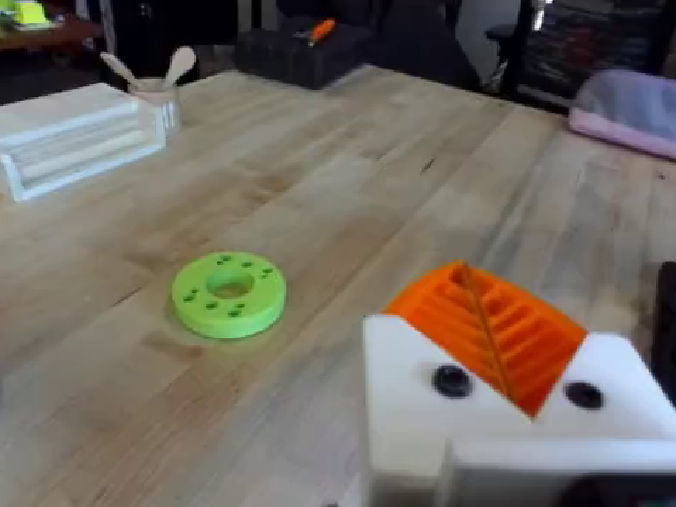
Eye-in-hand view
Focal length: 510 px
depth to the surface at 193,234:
49.3 cm
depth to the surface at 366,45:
99.2 cm
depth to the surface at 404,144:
71.4 cm
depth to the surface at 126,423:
32.0 cm
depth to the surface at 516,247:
52.7 cm
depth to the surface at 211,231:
49.8 cm
